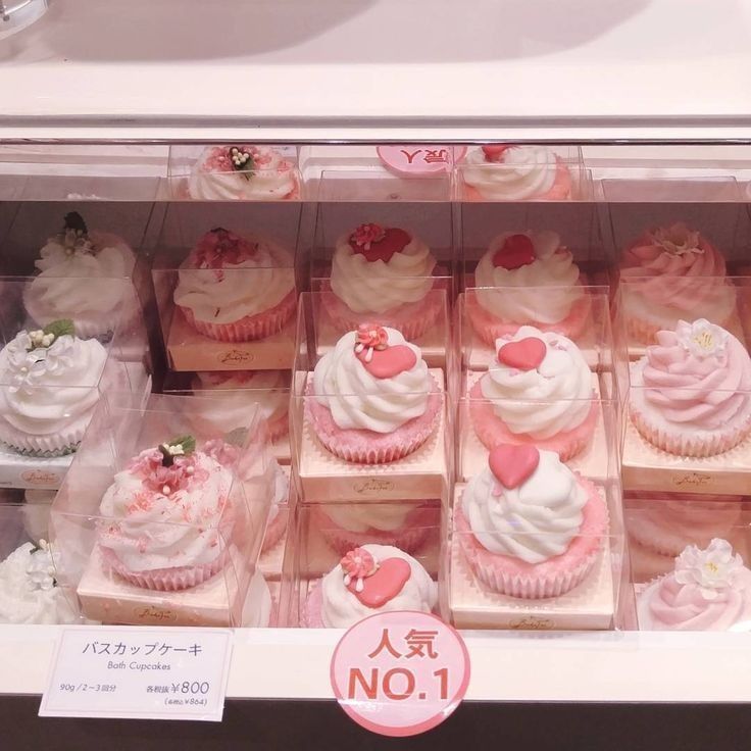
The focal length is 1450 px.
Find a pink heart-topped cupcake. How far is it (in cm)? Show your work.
Position in the image: (530, 524)
Edges: (489, 457), (574, 586)
Size in the image = sqrt((574 - 489)^2 + (586 - 457)^2) = 154 px
Real size ≈ 7.5 cm
Depth = focal length * real size / size in the image = 1450 * 7.5 / 154 = 70.6 cm
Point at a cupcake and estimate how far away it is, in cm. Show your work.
Position in the image: (166, 517)
Edges: (140, 585), (195, 442)
Size in the image = sqrt((195 - 140)^2 + (585 - 442)^2) = 153 px
Real size ≈ 7.5 cm
Depth = focal length * real size / size in the image = 1450 * 7.5 / 153 = 71.1 cm
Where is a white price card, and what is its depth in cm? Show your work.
Position in the image: (139, 673)
Edges: (49, 678), (229, 669)
Size in the image = sqrt((229 - 49)^2 + (678 - 669)^2) = 180 px
Real size ≈ 8.1 cm
Depth = focal length * real size / size in the image = 1450 * 8.1 / 180 = 65.2 cm
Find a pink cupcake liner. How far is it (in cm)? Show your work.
Position in the image: (546, 570)
Edges: (474, 572), (601, 540)
Size in the image = sqrt((601 - 474)^2 + (572 - 540)^2) = 131 px
Real size ≈ 6.3 cm
Depth = focal length * real size / size in the image = 1450 * 6.3 / 131 = 69.7 cm
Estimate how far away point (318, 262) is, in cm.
86.2
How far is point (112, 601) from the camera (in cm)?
71.0
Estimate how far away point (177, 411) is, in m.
0.812
